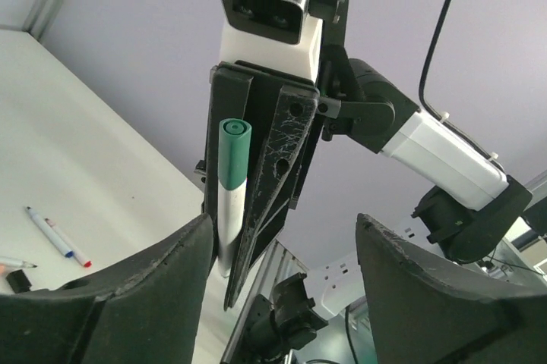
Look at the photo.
Prompt: How far should the jaws open to grab the pen at (235, 129)?
Response: 1.2 cm

Prompt: I want to know how far the pen at (235, 129) is from the camera.
Response: 12.9 cm

